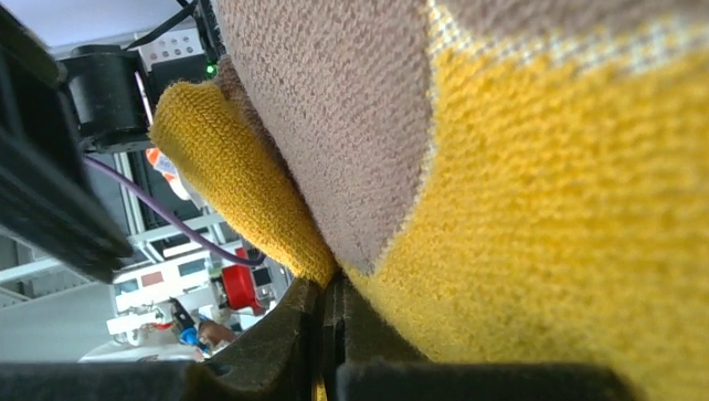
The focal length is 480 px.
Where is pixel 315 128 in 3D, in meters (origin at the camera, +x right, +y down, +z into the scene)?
(-0.008, -0.014, 0.097)

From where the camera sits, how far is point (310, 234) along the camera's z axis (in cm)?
12.7

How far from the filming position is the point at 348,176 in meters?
0.094

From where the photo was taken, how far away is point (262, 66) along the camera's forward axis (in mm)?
103

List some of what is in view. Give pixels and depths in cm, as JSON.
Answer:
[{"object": "towel", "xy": [598, 223], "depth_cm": 4.6}]

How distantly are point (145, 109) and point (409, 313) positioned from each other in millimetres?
398

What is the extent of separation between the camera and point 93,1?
0.647m

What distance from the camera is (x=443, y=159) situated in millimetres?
65

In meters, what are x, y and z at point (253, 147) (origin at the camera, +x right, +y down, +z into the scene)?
(-0.026, -0.014, 0.123)

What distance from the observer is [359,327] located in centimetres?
9.2

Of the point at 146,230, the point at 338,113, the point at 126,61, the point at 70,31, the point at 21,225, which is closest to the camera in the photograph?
the point at 338,113

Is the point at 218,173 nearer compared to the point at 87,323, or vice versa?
the point at 218,173

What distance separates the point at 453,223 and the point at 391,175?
15 mm

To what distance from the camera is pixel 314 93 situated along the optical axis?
0.293ft

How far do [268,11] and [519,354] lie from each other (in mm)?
72

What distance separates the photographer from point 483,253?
2.50 inches

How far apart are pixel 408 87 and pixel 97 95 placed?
1.315 feet

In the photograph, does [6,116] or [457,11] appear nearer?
[457,11]
